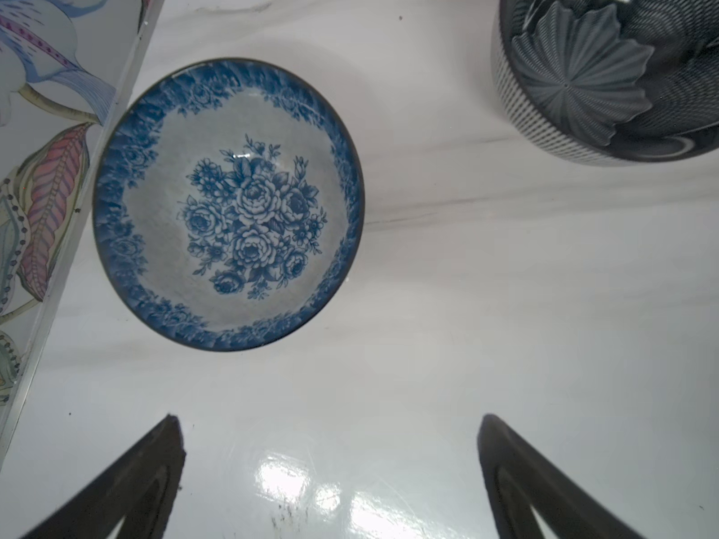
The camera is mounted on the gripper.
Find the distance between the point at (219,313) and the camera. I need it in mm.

143 mm.

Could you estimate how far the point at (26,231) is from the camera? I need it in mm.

196 mm.

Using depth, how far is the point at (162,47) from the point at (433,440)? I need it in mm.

282 mm.

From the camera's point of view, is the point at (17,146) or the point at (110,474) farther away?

The point at (17,146).

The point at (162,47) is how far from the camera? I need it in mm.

181 mm.

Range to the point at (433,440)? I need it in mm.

179 mm.

